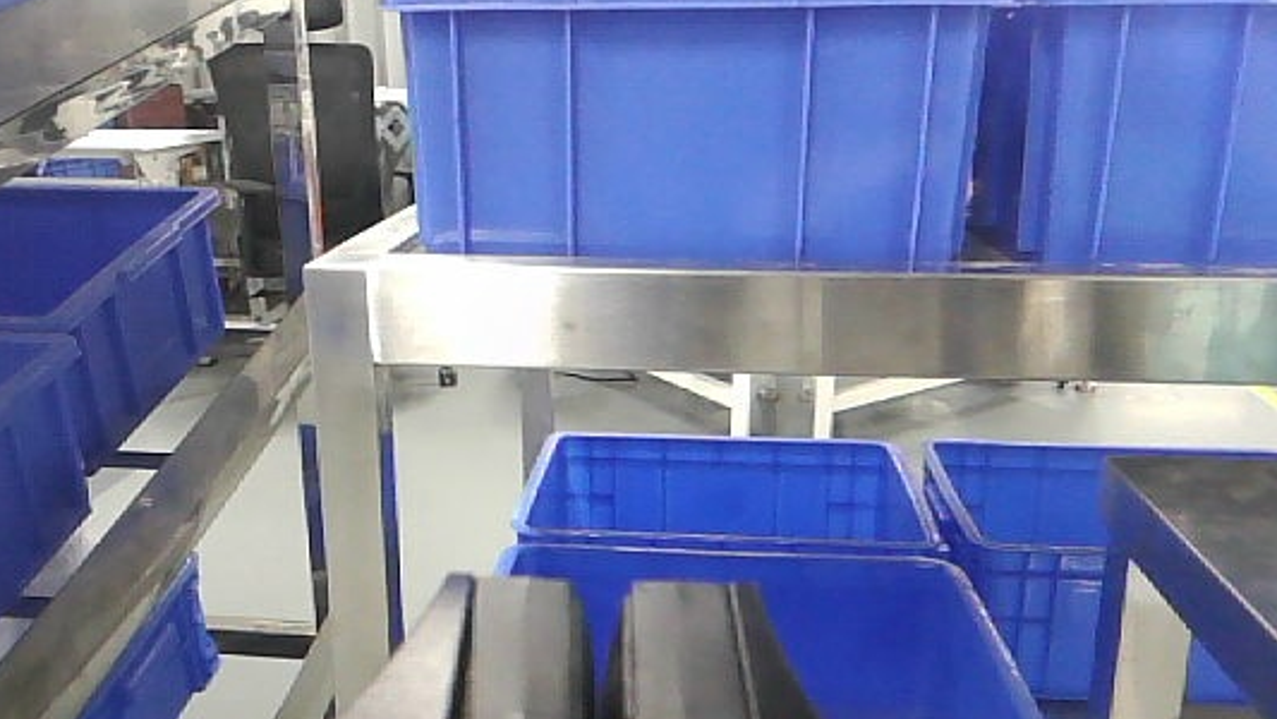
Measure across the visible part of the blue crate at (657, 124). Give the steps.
Real size ≈ 31.6 cm
Opposite edges: (415, 124), (973, 124)
Apparent size = 973 - 415 = 558 px
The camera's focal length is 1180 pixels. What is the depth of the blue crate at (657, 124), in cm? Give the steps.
Depth = focal length · real size / apparent size = 1180 · 31.6 / 558 = 66.8 cm
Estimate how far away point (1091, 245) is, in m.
0.693
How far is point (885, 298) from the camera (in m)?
0.630
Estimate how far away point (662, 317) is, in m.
0.646
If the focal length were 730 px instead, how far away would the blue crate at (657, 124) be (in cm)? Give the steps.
Depth = focal length · real size / apparent size = 730 · 31.6 / 558 = 41.3 cm
